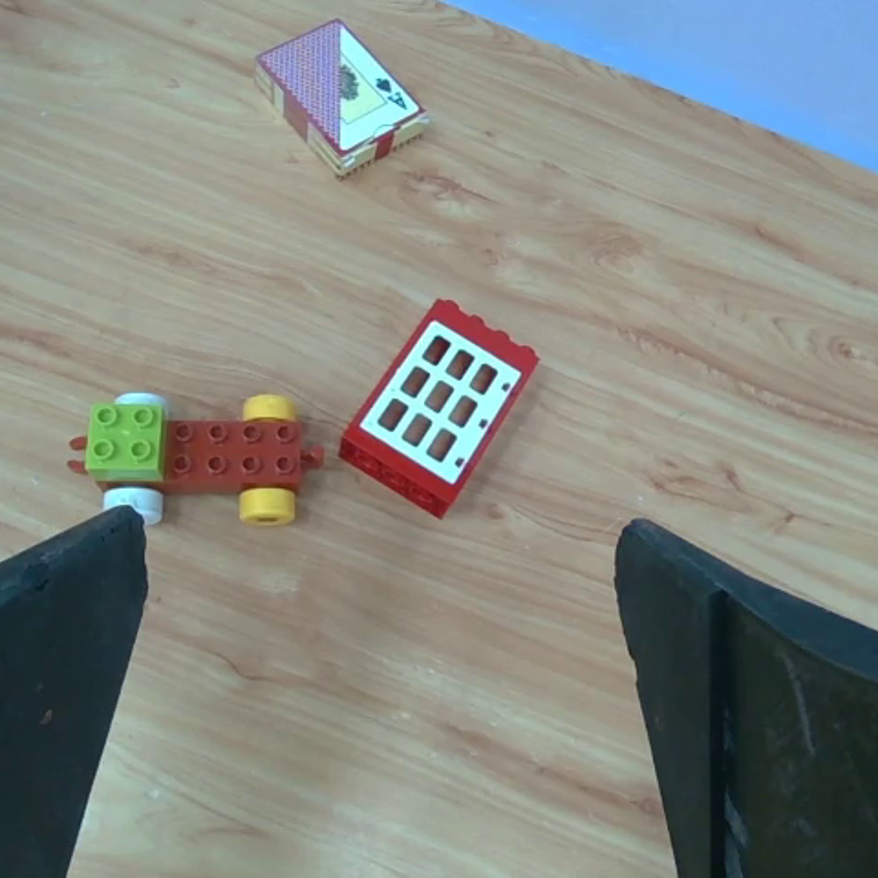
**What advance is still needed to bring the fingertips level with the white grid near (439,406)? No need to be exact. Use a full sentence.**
The white grid near (439,406) lies ahead of the gripper tips, along the gripper axis, by 19 centimetres.

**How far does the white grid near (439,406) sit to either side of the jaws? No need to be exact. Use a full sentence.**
Measured sideways from the fingers, the position of the white grid near (439,406) is 2 centimetres right.

